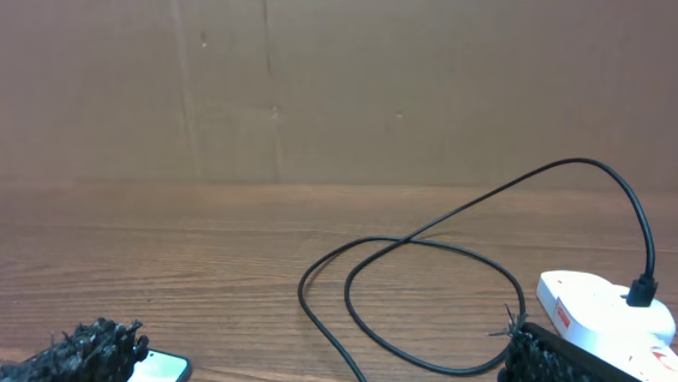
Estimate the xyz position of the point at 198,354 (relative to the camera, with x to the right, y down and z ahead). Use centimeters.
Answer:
(-12.0, 13.9, 32.3)

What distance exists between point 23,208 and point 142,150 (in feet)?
0.651

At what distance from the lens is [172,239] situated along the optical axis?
494 millimetres

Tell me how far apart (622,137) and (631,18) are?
0.158 metres

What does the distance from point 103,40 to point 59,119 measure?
0.174 meters

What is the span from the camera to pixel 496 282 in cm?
40.5

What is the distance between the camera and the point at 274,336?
34.0 centimetres

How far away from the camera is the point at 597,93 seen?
55.0 centimetres

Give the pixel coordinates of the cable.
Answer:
[415,359]

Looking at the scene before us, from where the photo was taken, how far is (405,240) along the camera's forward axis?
479 millimetres

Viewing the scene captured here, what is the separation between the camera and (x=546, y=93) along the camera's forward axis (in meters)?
0.557

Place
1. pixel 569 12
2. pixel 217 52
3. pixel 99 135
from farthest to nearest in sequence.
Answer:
pixel 99 135 > pixel 217 52 > pixel 569 12

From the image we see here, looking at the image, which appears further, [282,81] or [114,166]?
[114,166]

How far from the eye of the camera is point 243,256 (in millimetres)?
456

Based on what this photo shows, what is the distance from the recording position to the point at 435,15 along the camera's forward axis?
534 mm

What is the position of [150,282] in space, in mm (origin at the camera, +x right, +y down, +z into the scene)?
(-205, 100, 413)

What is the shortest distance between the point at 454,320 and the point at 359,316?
8.6 cm

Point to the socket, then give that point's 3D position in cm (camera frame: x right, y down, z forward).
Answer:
[603,314], at (18.9, 8.8, 28.3)

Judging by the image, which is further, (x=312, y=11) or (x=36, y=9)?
(x=36, y=9)
